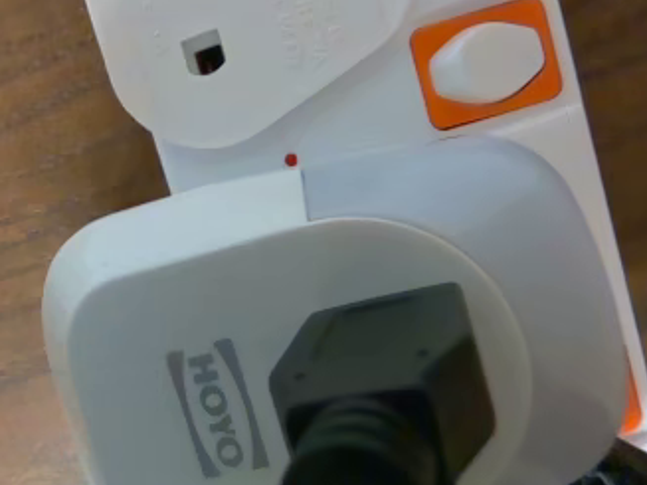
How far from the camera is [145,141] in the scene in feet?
0.427

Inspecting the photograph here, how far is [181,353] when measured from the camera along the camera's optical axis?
0.074 metres

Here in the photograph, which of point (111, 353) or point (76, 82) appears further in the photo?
point (76, 82)

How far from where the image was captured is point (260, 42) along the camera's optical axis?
0.321 feet

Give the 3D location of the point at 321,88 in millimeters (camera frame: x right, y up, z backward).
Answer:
(-1, 23, -99)

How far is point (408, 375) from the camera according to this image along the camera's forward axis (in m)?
0.044

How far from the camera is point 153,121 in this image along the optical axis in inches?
3.94

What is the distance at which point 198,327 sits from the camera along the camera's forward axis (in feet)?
0.241

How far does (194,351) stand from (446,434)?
1.53 inches

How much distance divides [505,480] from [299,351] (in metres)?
0.033

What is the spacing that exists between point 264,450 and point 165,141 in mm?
53

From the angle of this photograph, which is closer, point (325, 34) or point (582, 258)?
point (582, 258)

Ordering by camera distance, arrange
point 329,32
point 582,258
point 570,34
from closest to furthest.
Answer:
point 582,258 → point 329,32 → point 570,34

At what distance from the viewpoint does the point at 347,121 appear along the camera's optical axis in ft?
0.330

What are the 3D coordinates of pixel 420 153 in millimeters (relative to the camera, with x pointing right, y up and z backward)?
(11, 11, -79)

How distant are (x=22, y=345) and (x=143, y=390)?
0.257 feet

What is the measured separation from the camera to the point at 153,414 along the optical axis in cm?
7.6

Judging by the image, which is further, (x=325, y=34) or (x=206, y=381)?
(x=325, y=34)

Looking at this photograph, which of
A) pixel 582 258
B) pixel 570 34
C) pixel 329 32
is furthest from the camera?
pixel 570 34

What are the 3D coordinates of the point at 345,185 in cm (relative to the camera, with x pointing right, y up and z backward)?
(0.2, 0.7, -7.5)

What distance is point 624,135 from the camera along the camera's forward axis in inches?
4.90

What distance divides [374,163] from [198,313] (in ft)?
0.090

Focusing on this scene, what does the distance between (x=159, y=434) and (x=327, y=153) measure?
0.163 feet
